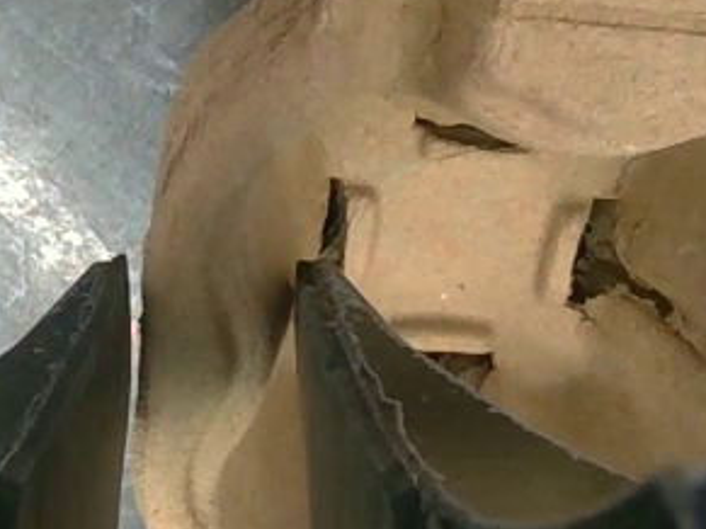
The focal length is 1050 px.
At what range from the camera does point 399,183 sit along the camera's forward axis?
176mm

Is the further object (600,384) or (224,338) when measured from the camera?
(600,384)

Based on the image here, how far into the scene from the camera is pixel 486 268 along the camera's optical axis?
0.618 feet

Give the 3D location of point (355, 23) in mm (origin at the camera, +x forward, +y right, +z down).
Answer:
(125, 0, -29)

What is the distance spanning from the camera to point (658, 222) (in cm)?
17.6

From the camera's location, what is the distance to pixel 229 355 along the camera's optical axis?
142 millimetres

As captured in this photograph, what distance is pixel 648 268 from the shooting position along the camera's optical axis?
178 millimetres

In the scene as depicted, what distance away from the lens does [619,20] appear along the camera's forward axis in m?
0.122

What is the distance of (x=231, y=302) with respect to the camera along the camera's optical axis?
13.9 centimetres

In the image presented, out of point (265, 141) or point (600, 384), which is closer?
point (265, 141)

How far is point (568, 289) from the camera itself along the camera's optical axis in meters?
0.192

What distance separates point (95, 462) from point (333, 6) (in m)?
0.058

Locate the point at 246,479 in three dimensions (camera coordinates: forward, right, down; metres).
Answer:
(0.165, -0.017, 0.033)

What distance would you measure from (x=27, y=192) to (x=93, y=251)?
0.74 inches

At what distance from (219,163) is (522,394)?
9.3 centimetres

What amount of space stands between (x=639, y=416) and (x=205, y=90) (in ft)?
0.316

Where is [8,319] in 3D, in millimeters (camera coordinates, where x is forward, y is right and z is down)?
(223, -75, 12)

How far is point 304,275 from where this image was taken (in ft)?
0.460

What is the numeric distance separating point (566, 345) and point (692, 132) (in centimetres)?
7.0

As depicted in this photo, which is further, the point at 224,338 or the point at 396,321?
the point at 396,321

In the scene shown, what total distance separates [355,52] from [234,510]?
0.243ft
